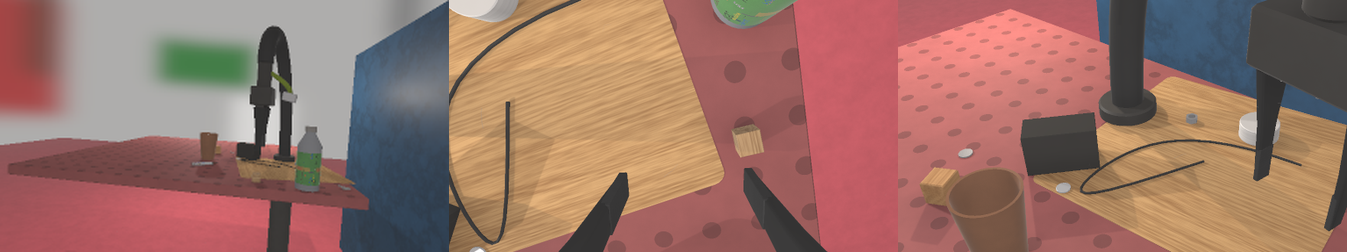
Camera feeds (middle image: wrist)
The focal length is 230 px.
Query: In the tool frame, what's the up-or-down component of the offset to the cube at (747,140) from the tool axis in m?
Result: A correction of 0.010 m up.
Query: Along the approach vector, what's the offset from the TCP to the cube at (747,140) in m?
Result: 0.061 m from the fingertips.
Query: How far do the fingertips need to slide left or right to match up with the cube at (747,140) in m?
Result: It's 0.058 m right.
